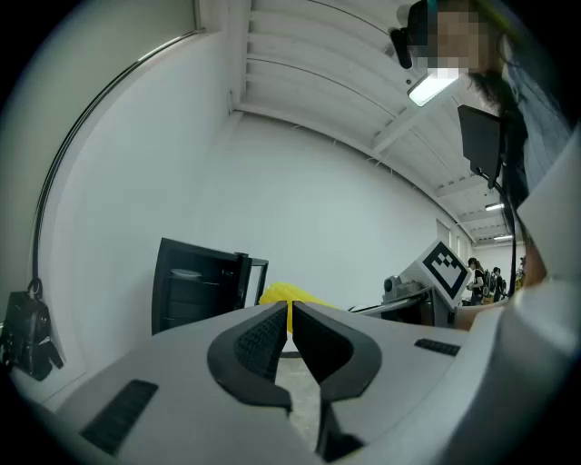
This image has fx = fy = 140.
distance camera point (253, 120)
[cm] approximately 145.5cm
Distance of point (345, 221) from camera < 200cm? yes
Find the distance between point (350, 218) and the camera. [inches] approximately 61.1in
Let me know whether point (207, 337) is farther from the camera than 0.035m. yes
